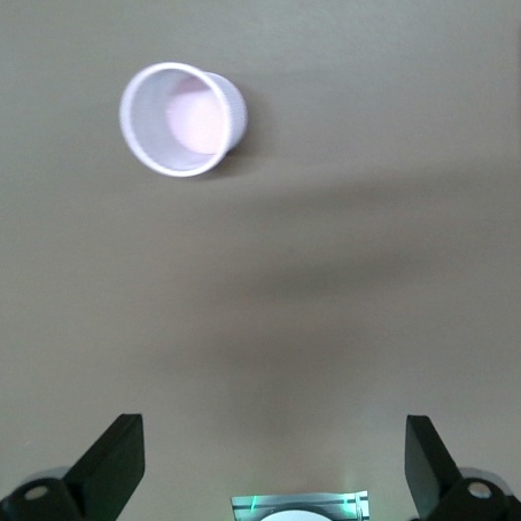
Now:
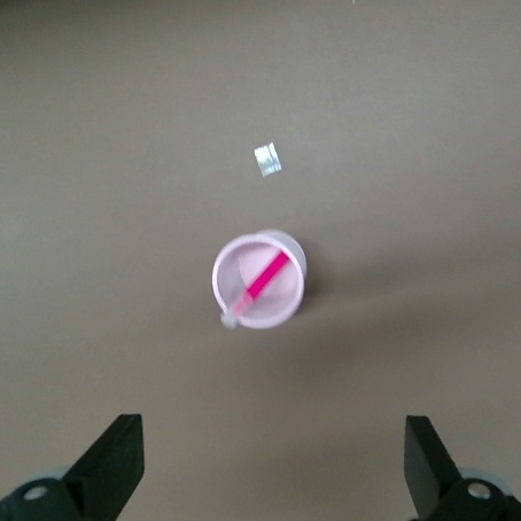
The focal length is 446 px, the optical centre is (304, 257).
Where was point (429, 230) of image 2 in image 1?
[390, 91]
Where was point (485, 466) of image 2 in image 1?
[411, 355]
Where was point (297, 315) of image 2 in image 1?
[230, 176]
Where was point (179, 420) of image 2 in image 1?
[95, 280]
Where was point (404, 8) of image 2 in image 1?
out of view
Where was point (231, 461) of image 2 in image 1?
[151, 327]
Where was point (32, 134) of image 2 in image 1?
out of view
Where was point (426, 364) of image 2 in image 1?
[365, 246]
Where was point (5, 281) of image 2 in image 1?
out of view
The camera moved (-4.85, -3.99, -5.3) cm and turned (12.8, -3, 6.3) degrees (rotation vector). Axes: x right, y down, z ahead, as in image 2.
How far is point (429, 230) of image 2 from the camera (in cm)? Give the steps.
In image 1: (390, 91)
Lens distortion: small
With the camera's turn undone = (390, 91) rotated by (-12.8, 3, -6.3) degrees = (396, 187)
Parallax in y = 187 - 230 = -43 px
Pixels from centre = 187 - 257 = -70 px
Depth = (focal length · move down - pixels from centre · move ahead) / parallax = (446 · (-3.99) - (-70) · (-5.3)) / (-43) = (-1779.54 - 371) / (-43) = -2150.54 / (-43) = 50.0 cm
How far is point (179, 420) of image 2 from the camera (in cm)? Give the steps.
In image 1: (95, 280)
Lens distortion: small
With the camera's turn undone = (95, 280) rotated by (-12.8, 3, -6.3) degrees = (124, 403)
Parallax in x = 124 - 179 = -55 px
Pixels from centre = 124 - 304 = -180 px
Depth = (focal length · move right - pixels from centre · move ahead) / parallax = (446 · (-4.85) - (-180) · (-5.3)) / (-55) = (-2163.1 - 954) / (-55) = -3117.1 / (-55) = 56.7 cm
